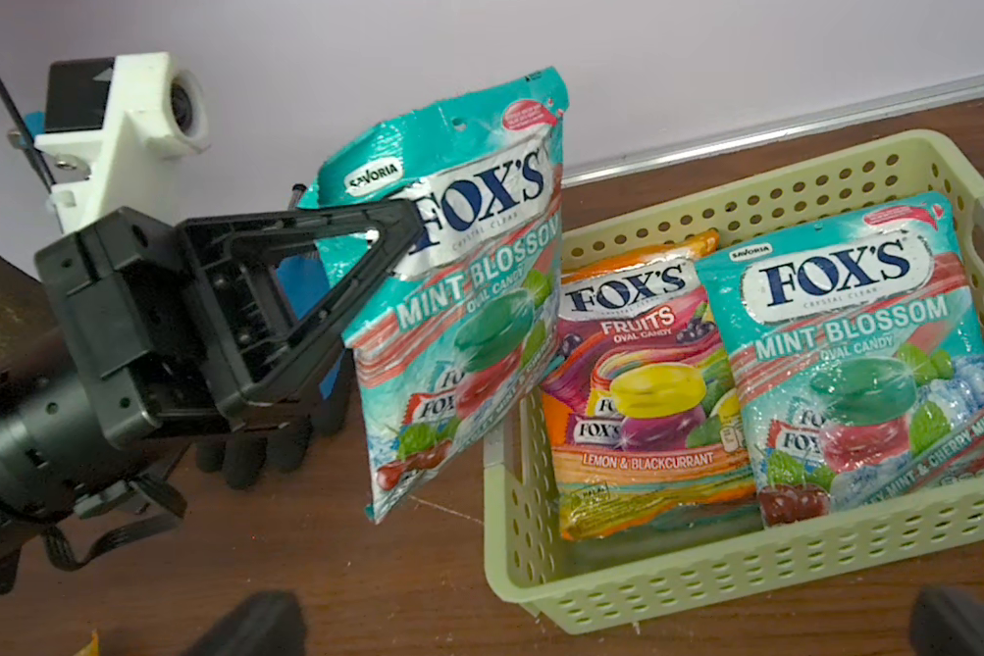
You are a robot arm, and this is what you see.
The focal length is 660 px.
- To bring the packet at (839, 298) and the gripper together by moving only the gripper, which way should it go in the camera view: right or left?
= right
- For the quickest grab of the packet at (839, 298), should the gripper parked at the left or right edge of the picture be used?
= right
